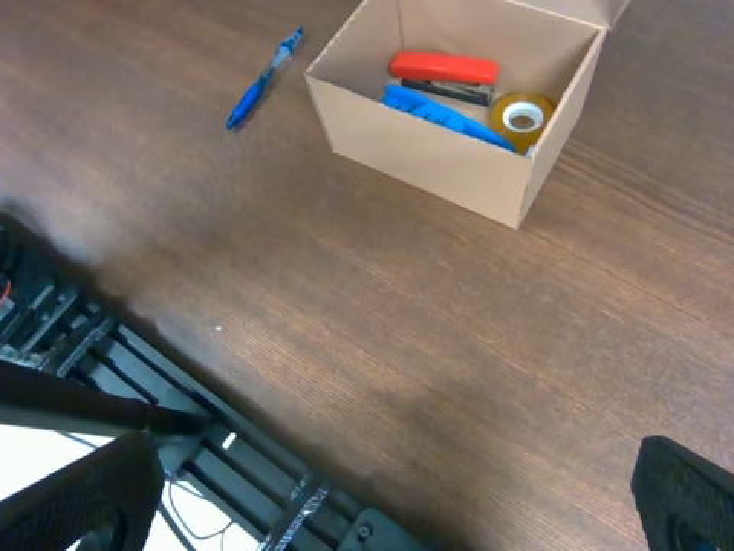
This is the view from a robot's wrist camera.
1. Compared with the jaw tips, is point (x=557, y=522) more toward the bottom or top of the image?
Bottom.
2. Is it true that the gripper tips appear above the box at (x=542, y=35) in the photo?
No.
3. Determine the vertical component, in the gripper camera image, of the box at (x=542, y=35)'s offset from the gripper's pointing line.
Up: 3.2 inches.
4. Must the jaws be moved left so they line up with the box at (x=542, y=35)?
No.
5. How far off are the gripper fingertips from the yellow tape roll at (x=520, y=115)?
16.5 inches.
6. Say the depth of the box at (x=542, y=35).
15.9 inches.
